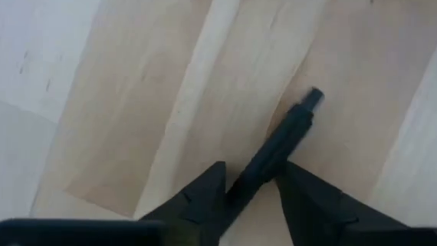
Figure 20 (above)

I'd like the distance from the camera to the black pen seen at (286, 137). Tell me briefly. Roughly 8.7 centimeters from the viewpoint.
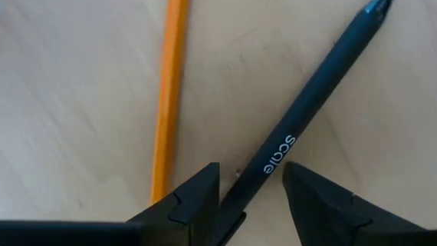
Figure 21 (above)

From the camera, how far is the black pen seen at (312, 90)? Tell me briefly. Depth: 8.6 centimeters.
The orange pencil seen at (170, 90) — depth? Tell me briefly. Estimated at 9.0 centimeters.
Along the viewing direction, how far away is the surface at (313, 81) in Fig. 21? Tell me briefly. Approximately 8.6 centimeters.
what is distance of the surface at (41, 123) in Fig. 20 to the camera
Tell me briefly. Looks like 9.7 centimeters.
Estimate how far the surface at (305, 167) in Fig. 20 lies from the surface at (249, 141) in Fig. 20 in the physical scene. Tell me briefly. Roughly 2.3 centimeters in a straight line.
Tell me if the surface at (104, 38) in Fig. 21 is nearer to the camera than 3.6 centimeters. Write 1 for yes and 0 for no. 0
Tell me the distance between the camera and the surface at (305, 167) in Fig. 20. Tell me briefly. Looks like 9.2 centimeters.
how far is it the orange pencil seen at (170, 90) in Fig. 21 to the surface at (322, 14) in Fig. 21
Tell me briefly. About 5.8 centimeters.
